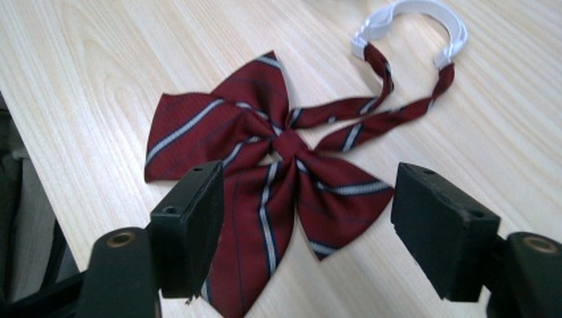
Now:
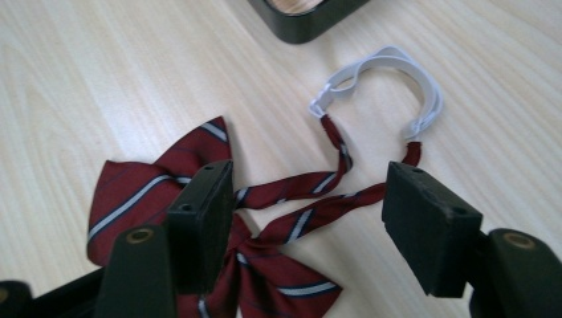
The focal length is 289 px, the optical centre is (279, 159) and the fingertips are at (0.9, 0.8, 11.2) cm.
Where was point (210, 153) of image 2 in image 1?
[265, 81]
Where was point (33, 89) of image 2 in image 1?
[90, 38]
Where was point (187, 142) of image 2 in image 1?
[241, 74]
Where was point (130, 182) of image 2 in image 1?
[187, 109]
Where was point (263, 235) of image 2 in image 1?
[318, 146]
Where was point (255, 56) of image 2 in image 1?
[297, 7]
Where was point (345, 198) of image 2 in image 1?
[390, 114]
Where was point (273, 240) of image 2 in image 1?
[329, 149]
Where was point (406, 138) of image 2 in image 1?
[436, 67]
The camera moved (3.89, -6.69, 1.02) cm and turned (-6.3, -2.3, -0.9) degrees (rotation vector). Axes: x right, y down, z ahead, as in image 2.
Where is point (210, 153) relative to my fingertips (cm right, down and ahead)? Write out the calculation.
Match in image 1: (265, 81)
Lens distortion: small
Without the rotation = (265, 81) rotated by (6.3, 2.3, 0.9) degrees = (278, 46)
Parallax in y = 46 − 153 = -107 px
Pixels from centre = 46 − 159 = -113 px
Depth = (focal length × move down − pixels from centre × move ahead) ÷ parallax = (289 × (-6.69) − (-113) × 1.02) ÷ (-107) = (-1933.41 − (-115.26)) ÷ (-107) = -1818.15 ÷ (-107) = 17.0 cm
Right of the camera = (x − centre x) × depth ÷ focal length = (210 − 279) × 17.0 ÷ 289 = -4.1 cm
Down from the camera = (y − centre y) × depth ÷ focal length = (153 − 159) × 17.0 ÷ 289 = -0.4 cm
Offset = (right, down, depth) − fingertips = (-4.1, -0.4, 17.0) − (0.9, 0.8, 11.2) = (-5.0, -1.2, 5.8) cm
Between the fingers? no
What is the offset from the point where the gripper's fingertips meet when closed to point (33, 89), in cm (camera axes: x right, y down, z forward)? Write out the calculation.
Match in image 1: (90, 38)
Lens distortion: small
Without the rotation = (90, 38) rotated by (6.3, 2.3, 0.9) degrees = (99, -1)
Parallax in y = -1 − 89 = -90 px
Pixels from centre = -1 − 159 = -160 px
Depth = (focal length × move down − pixels from centre × move ahead) ÷ parallax = (289 × (-6.69) − (-160) × 1.02) ÷ (-90) = (-1933.41 − (-163.2)) ÷ (-90) = -1770.21 ÷ (-90) = 19.7 cm
Right of the camera ≈ -17.0 cm
Down from the camera ≈ -4.9 cm
Offset = (right, down, depth) − fingertips = (-17.0, -4.9, 19.7) − (0.9, 0.8, 11.2) = (-17.9, -5.7, 8.5) cm
Between the fingers? no
